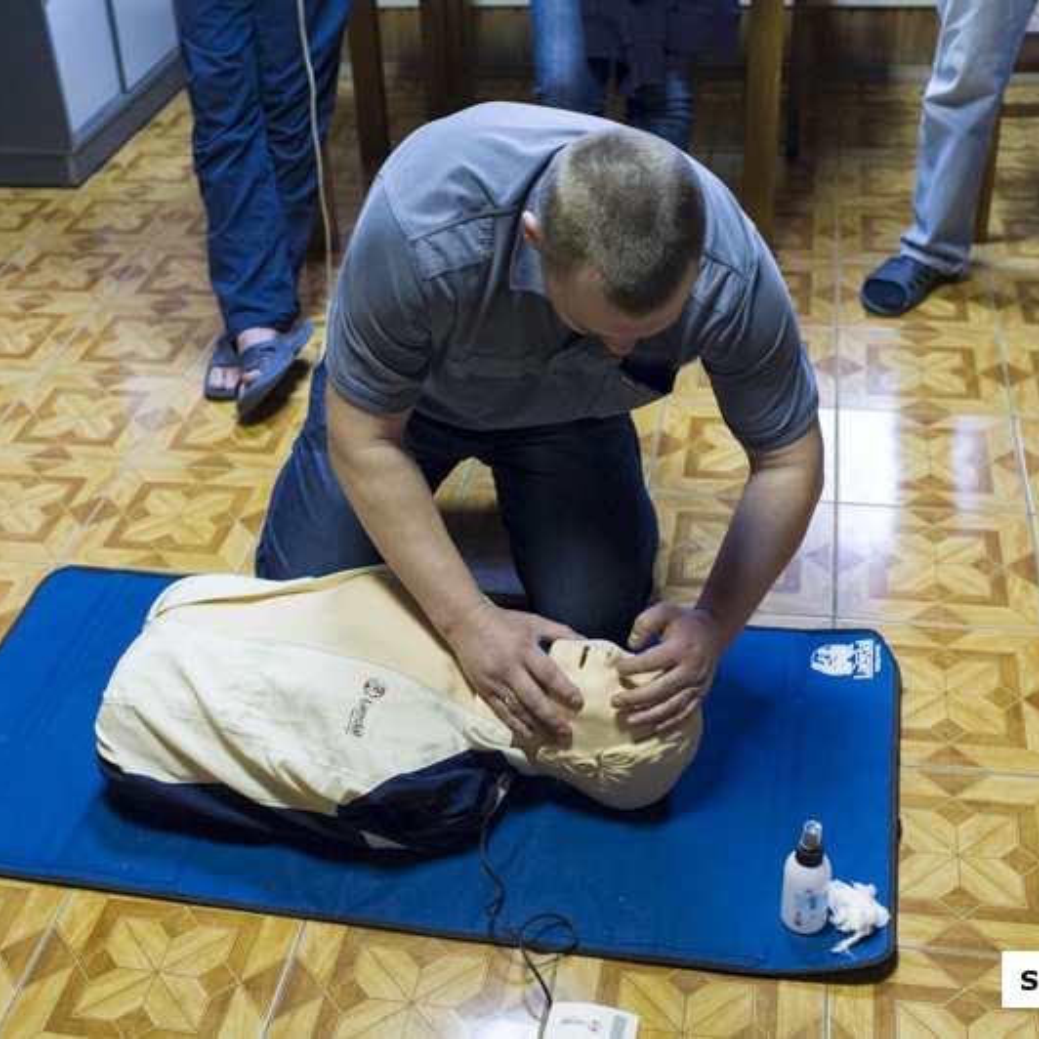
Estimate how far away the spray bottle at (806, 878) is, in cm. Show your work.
Opposite edges: (811, 820), (803, 936)
Real span ≈ 11.0 cm
Span in pixels = sqrt((811 - 803)^2 + (936 - 820)^2) = 116 px
Focal length ≈ 1500 px
Distance = focal length * real span / span in pixels = 1500 * 11.0 / 116 = 142.2 cm
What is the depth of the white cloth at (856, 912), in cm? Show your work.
Opposite edges: (838, 879), (838, 954)
Real span ≈ 7.2 cm
Span in pixels = 954 - 879 = 75 px
Distance = focal length * real span / span in pixels = 1500 * 7.2 / 75 = 144.0 cm
